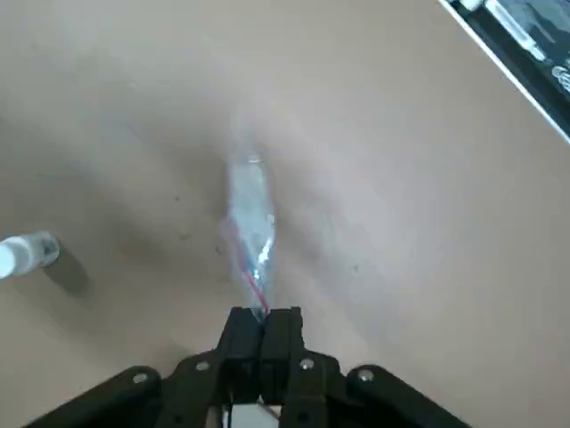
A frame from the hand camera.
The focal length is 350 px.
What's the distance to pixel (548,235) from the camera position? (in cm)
34.4 centimetres

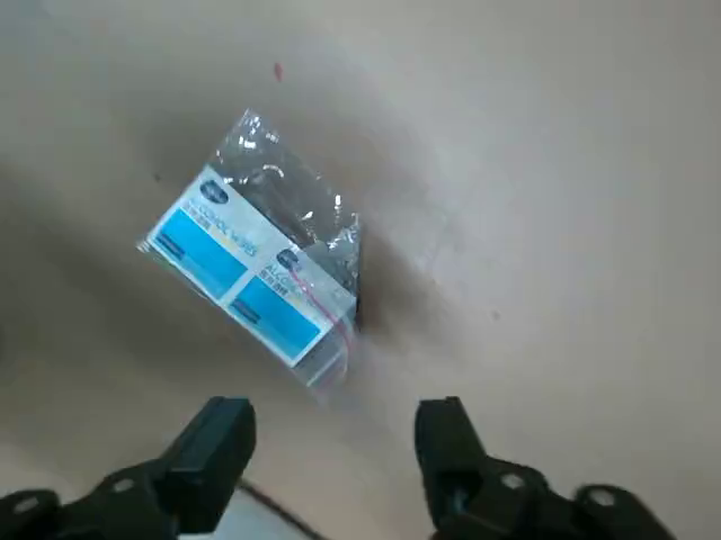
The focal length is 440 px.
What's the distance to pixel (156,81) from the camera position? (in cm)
20.5 centimetres

